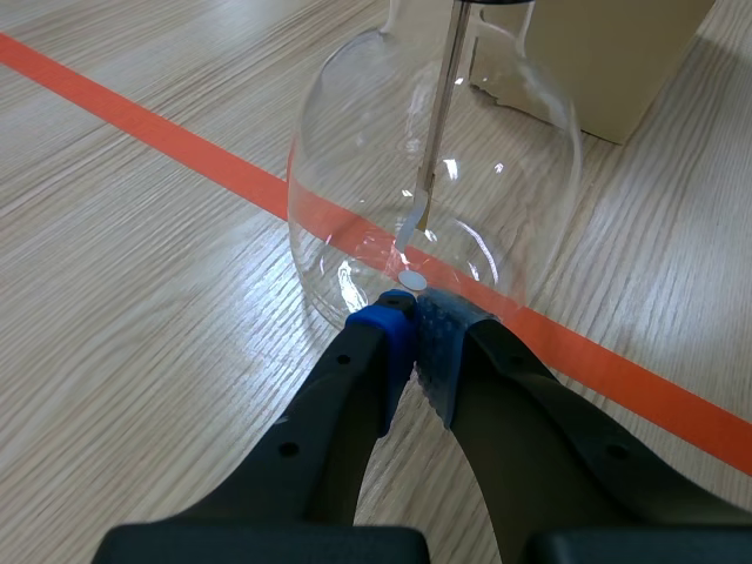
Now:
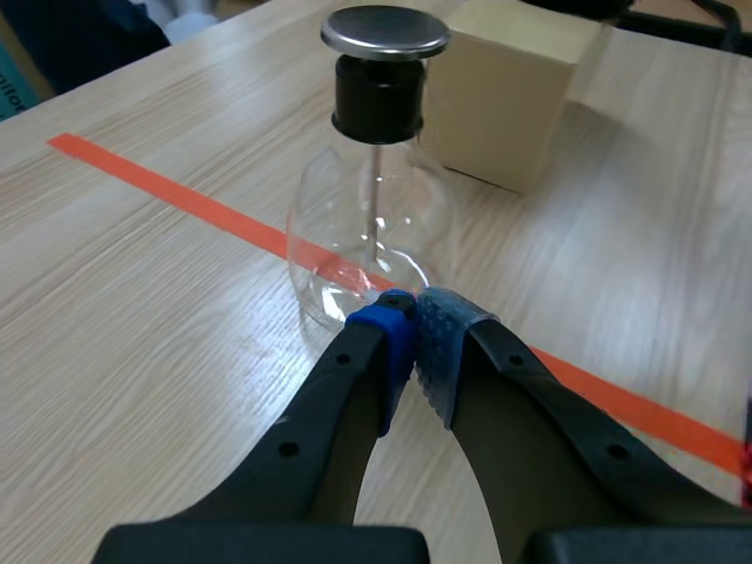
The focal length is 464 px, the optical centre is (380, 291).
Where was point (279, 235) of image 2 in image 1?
[278, 185]
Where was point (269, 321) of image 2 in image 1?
[257, 314]
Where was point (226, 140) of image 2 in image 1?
[211, 51]
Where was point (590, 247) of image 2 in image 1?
[717, 223]
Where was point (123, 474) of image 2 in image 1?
out of view
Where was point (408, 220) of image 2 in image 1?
[499, 165]
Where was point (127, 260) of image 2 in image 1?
[56, 210]
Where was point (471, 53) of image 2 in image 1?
out of view
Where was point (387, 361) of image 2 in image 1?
on the gripper
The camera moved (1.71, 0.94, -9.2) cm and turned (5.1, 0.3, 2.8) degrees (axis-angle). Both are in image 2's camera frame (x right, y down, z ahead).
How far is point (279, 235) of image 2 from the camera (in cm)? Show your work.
Match in image 1: (278, 185)
Lens distortion: small
With the camera's turn undone = (278, 185) rotated by (-5.1, -0.3, -2.8) degrees = (273, 233)
Shift in x = 273 - 279 = -6 px, too small to triangulate
Depth ~ 31.5 cm
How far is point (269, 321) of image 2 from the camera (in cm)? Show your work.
Match in image 1: (257, 314)
Lens distortion: small
With the camera's turn undone = (257, 314) rotated by (-5.1, -0.3, -2.8) degrees = (256, 362)
Shift in y = 362 - 321 = 41 px
Pixels from centre = 362 - 291 = 71 px
Depth = (focal length * move down - pixels from centre * move ahead) / shift = (464 * 0.94 - 71 * (-9.2)) / 41 = (436.16 - (-653.2)) / 41 = 1089.36 / 41 = 26.6 cm
